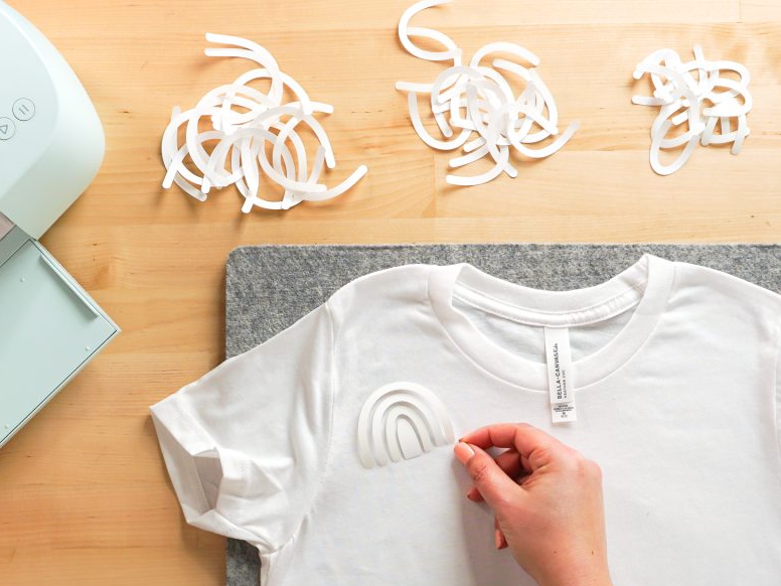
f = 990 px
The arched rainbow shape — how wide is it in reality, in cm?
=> Roughly 6.0 centimetres.
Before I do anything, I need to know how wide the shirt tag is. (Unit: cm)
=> Roughly 1.6 centimetres.
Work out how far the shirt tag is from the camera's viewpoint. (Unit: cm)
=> Roughly 63.3 centimetres.
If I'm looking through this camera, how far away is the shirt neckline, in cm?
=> Roughly 63.6 centimetres.
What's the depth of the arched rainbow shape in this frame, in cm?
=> Roughly 63.3 centimetres.
